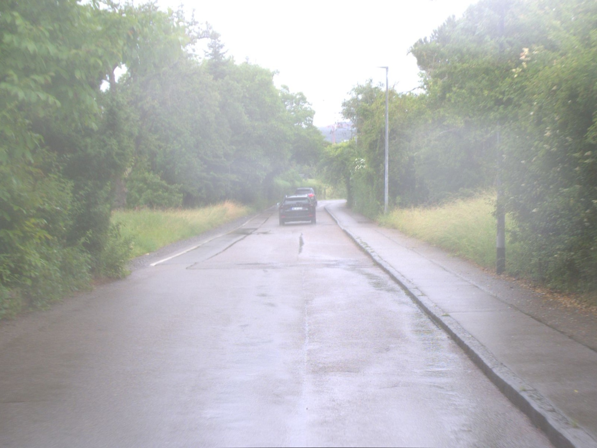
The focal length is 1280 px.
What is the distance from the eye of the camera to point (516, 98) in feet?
55.7

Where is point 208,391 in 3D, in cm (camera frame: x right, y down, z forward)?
(-70, 130, 998)

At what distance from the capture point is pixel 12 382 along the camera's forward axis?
10.5m

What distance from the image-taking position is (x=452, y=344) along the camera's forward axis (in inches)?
511

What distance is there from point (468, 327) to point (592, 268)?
8.02 feet

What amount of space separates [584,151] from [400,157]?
43.7m

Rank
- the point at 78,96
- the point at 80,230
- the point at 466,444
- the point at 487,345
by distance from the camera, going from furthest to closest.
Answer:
the point at 80,230, the point at 78,96, the point at 487,345, the point at 466,444

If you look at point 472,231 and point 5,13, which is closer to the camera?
point 5,13

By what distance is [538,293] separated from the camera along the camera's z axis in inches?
680

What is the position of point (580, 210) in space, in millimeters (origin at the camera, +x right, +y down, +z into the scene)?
(3239, -156, 14614)

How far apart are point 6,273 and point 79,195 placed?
3.85m

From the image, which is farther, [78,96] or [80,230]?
[80,230]

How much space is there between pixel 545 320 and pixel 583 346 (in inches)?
86.9

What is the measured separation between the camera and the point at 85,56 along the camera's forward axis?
15.3 meters

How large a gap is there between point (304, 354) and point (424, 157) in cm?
4642

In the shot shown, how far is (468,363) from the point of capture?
11631 millimetres

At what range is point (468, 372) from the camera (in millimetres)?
10940

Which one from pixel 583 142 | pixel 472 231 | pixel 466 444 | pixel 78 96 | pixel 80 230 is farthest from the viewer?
pixel 472 231

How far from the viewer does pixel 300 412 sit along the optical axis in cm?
912

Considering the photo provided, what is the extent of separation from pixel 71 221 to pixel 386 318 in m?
5.60

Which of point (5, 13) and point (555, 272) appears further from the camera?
point (555, 272)

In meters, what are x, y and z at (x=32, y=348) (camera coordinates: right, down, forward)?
(-2.59, 1.20, 12.48)

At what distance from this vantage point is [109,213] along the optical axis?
2065 cm
